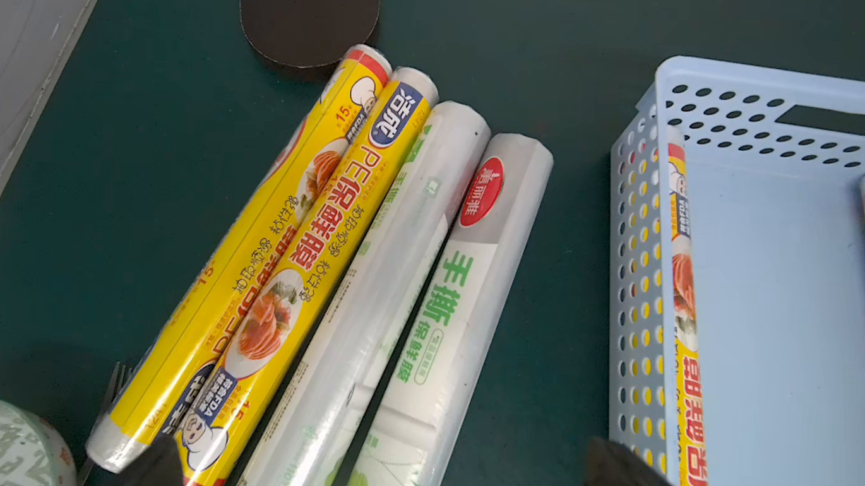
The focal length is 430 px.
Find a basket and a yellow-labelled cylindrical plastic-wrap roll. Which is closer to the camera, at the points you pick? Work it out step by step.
Basket: pixel (785, 133), depth ≈ 29.5 cm
Yellow-labelled cylindrical plastic-wrap roll: pixel (221, 420), depth ≈ 24.3 cm
Compare the depths: 24.3 < 29.5
Closer: yellow-labelled cylindrical plastic-wrap roll
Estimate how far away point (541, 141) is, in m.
0.342
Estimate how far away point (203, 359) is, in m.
0.260
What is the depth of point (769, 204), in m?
0.319
